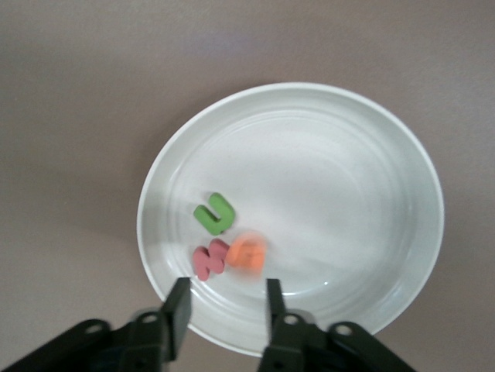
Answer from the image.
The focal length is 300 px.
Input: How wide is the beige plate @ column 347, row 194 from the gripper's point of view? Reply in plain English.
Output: Edge to edge, the beige plate @ column 347, row 194 spans 19.4 cm.
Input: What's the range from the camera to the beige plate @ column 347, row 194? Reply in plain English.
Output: From the viewpoint of this photo, the beige plate @ column 347, row 194 is 20.7 cm away.
